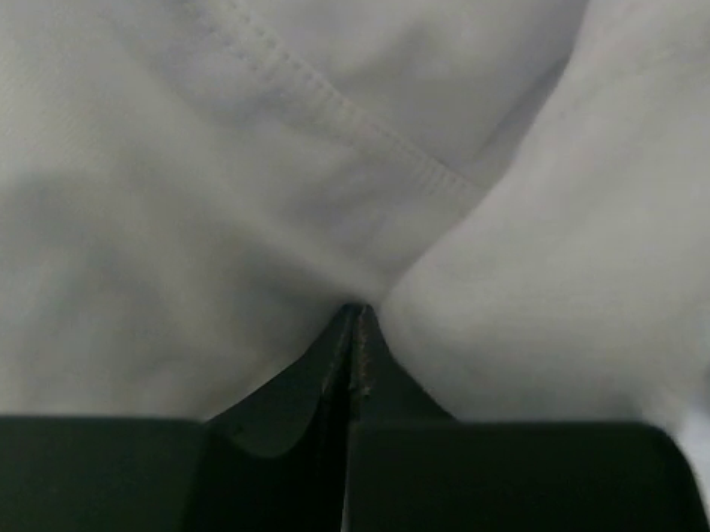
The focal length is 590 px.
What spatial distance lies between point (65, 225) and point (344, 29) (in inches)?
2.70

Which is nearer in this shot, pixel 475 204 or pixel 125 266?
pixel 125 266

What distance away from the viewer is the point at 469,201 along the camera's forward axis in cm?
16.3

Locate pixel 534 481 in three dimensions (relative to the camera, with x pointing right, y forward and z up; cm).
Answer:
(1.0, 3.2, -1.2)

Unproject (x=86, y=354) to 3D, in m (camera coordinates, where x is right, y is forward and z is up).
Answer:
(-0.054, 0.121, -0.018)

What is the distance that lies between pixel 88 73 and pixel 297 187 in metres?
0.048

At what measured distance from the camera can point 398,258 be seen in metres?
0.156

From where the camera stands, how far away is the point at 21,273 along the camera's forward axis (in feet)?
0.355

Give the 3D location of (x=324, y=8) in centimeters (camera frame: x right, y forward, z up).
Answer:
(-0.6, 12.2, 5.4)

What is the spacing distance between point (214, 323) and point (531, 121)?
100 millimetres

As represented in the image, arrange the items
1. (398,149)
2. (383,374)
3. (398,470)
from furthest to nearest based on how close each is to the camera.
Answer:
(398,149), (383,374), (398,470)

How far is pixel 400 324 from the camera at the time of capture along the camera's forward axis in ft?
0.470

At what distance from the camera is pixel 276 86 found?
0.122 m

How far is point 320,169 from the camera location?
13.6cm

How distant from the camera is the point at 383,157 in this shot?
14.3cm

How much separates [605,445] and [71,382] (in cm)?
11.3

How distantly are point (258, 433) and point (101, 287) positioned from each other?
0.197 ft

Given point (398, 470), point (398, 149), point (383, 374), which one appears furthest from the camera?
point (398, 149)

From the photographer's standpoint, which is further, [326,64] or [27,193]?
[326,64]

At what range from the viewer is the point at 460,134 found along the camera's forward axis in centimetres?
15.3

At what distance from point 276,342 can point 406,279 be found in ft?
0.120

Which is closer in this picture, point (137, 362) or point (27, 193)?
point (27, 193)

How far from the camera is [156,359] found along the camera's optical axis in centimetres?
13.1
